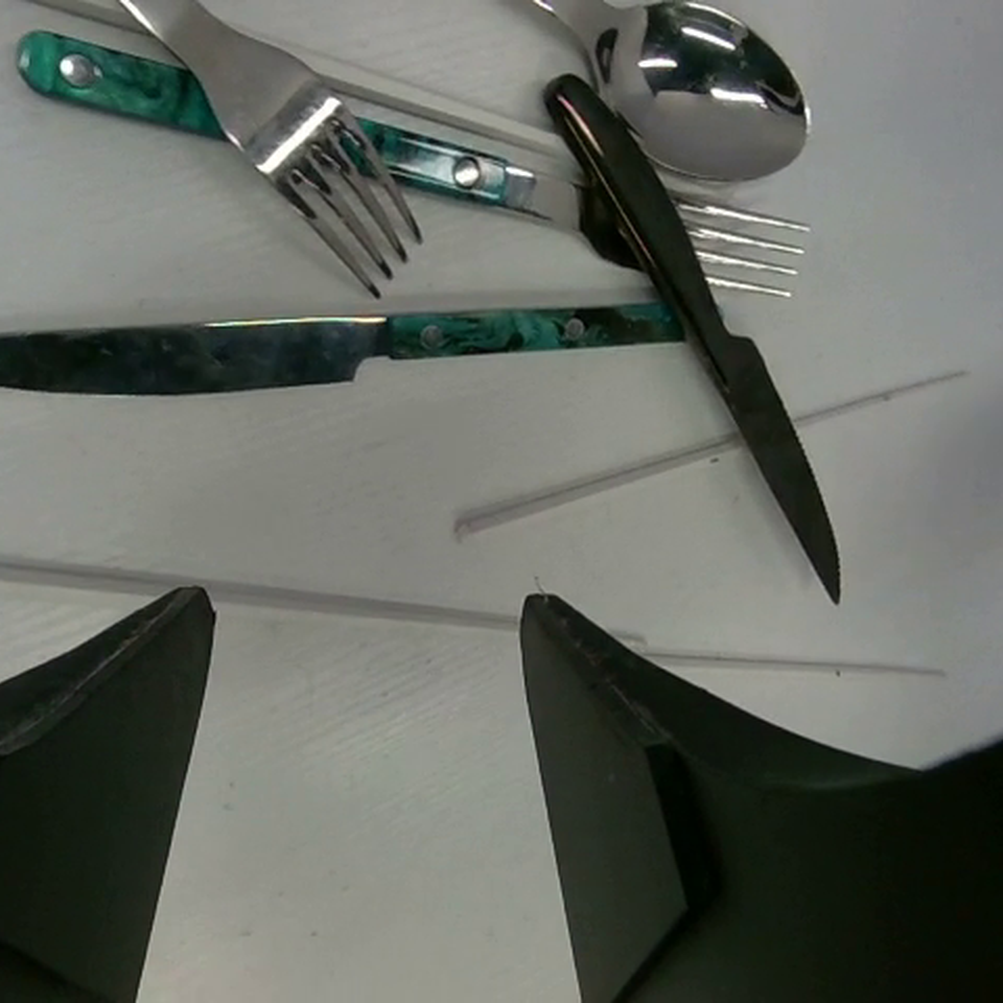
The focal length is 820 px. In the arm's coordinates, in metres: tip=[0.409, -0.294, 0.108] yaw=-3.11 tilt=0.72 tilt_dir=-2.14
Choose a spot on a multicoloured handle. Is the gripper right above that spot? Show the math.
Multicoloured handle: pixel (63, 67)
Where the gripper would land: (242, 494)
Offset right in the image ≈ -0.035 m
Offset up in the image ≈ 0.098 m
Image right, in the arm's axes = (cos(yaw), sin(yaw)) = (cos(-3.11), sin(-3.11)) = (-1.000, -0.032)
Image up, in the arm's axes = (-sin(yaw), cos(yaw)) = (0.032, -1.000)
Move = offset right × image right + offset up × image up = -0.035 × (-1.000, -0.032) + 0.098 × (0.032, -1.000) = (0.038, -0.097) m
New position = tip + move = (0.409, -0.294) + (0.038, -0.097) = (0.447, -0.391) m
Distance to move = √(0.038² + (-0.097)²) = 0.104 m
Lined up (within 0.02 m)? 0.104 ≥ 0.02, so no
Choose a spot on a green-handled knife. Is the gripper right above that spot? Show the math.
Green-handled knife: pixel (222, 356)
Where the gripper would land: (242, 494)
Offset right in the image ≈ -0.004 m
Offset up in the image ≈ 0.037 m
Image right, in the arm's axes = (cos(yaw), sin(yaw)) = (cos(-3.11), sin(-3.11)) = (-1.000, -0.032)
Image up, in the arm's axes = (-sin(yaw), cos(yaw)) = (0.032, -1.000)
Move = offset right × image right + offset up × image up = -0.004 × (-1.000, -0.032) + 0.037 × (0.032, -1.000) = (0.005, -0.037) m
New position = tip + move = (0.409, -0.294) + (0.005, -0.037) = (0.414, -0.331) m
Distance to move = √(0.005² + (-0.037)²) = 0.037 m
Lined up (within 0.02 m)? 0.037 ≥ 0.02, so no
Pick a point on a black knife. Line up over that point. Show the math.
Black knife: pixel (598, 136)
Where the gripper would land: (242, 494)
Offset right in the image ≈ 0.096 m
Offset up in the image ≈ 0.092 m
Image right, in the arm's axes = (cos(yaw), sin(yaw)) = (cos(-3.11), sin(-3.11)) = (-1.000, -0.032)
Image up, in the arm's axes = (-sin(yaw), cos(yaw)) = (0.032, -1.000)
Move = offset right × image right + offset up × image up = 0.096 × (-1.000, -0.032) + 0.092 × (0.032, -1.000) = (-0.093, -0.095) m
New position = tip + move = (0.409, -0.294) + (-0.093, -0.095) = (0.316, -0.389) m
Distance to move = √((-0.093)² + (-0.095)²) = 0.133 m
Lined up before moving (within 0.02 m)? 0.133 ≥ 0.02, so no
